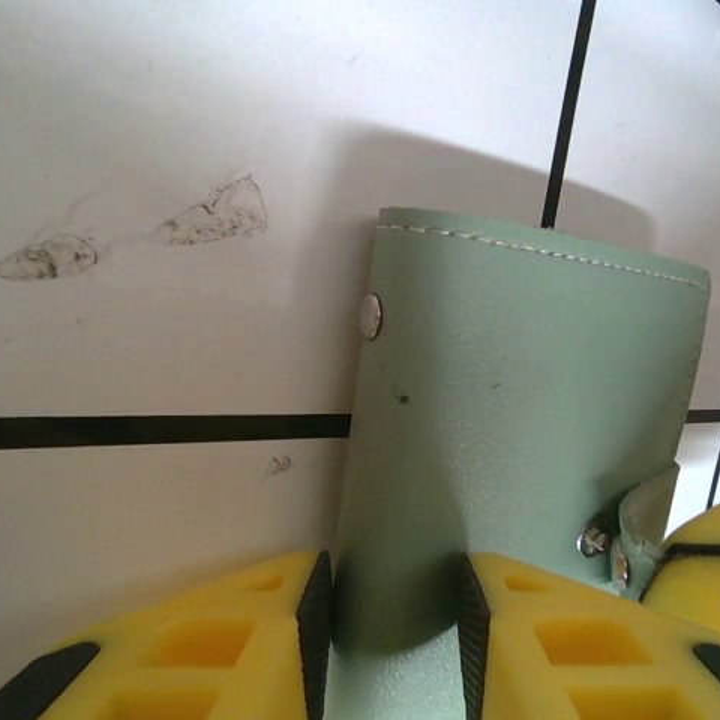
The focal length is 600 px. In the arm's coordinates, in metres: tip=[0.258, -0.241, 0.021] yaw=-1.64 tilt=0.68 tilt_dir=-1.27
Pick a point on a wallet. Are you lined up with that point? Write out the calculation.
Wallet: at (524, 435)
Spot straight below the gripper: (394, 579)
Gap right in the picture: about 0.019 m
Gap up in the picture: about 0.022 m
Picture right, in the arm's axes = (cos(yaw), sin(yaw)) = (cos(-1.64), sin(-1.64)) = (-0.069, -0.998)
Picture up, in the arm's axes = (-sin(yaw), cos(yaw)) = (0.998, -0.069)
Move = gap right * picture right + gap up * picture up = 0.019 * (-0.069, -0.998) + 0.022 * (0.998, -0.069) = (0.021, -0.020) m
New position = tip + move = (0.258, -0.241) + (0.021, -0.020) = (0.279, -0.261) m
Length of the move = sqrt(0.021^2 + (-0.020)^2) = 0.029 m
Lined up (within 0.02 m)? 0.029 >= 0.02, so no
